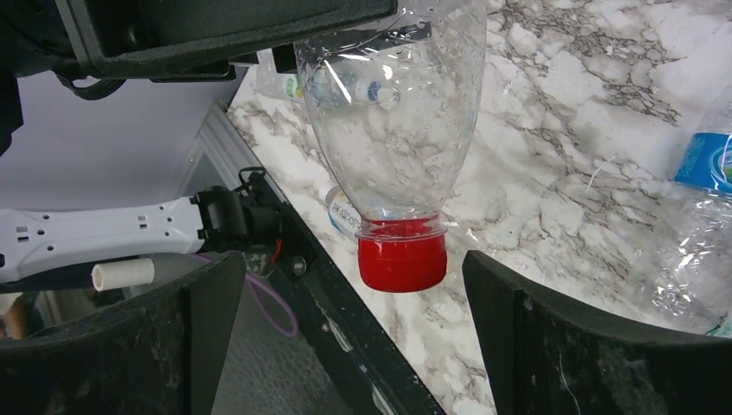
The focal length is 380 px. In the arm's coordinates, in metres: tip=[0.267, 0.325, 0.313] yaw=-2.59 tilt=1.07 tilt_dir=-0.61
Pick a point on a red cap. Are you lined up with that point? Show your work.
Red cap: pixel (402, 264)
Going straight down, the gripper lands at: (527, 239)
Error right in the picture ≈ 0.031 m (measured parallel to the ground, though from here the point appears left of the landing spot)
Error up in the picture ≈ -0.001 m
Picture right, in the arm's axes = (cos(yaw), sin(yaw)) = (cos(-2.59), sin(-2.59)) = (-0.852, -0.524)
Picture up, in the arm's axes = (-sin(yaw), cos(yaw)) = (0.524, -0.852)
Move = error right · picture right + error up · picture up = 0.031 · (-0.852, -0.524) + (-0.001) · (0.524, -0.852) = (-0.027, -0.015) m
Target = tip + move = (0.267, 0.325) + (-0.027, -0.015) = (0.240, 0.310) m
Length of the move = √((-0.027)² + (-0.015)²) = 0.031 m
Lined up (within 0.02 m)? 0.031 ≥ 0.02, so no
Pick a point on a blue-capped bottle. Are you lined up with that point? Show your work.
Blue-capped bottle: pixel (679, 277)
Going straight down, the gripper lands at: (527, 239)
Error right in the picture ≈ 0.124 m
Error up in the picture ≈ -0.032 m
Picture right, in the arm's axes = (cos(yaw), sin(yaw)) = (cos(-2.59), sin(-2.59)) = (-0.852, -0.524)
Picture up, in the arm's axes = (-sin(yaw), cos(yaw)) = (0.524, -0.852)
Move = error right · picture right + error up · picture up = 0.124 · (-0.852, -0.524) + (-0.032) · (0.524, -0.852) = (-0.122, -0.038) m
Target = tip + move = (0.267, 0.325) + (-0.122, -0.038) = (0.145, 0.287) m
Length of the move = √((-0.122)² + (-0.038)²) = 0.128 m
Lined up (within 0.02 m)? 0.128 ≥ 0.02, so no
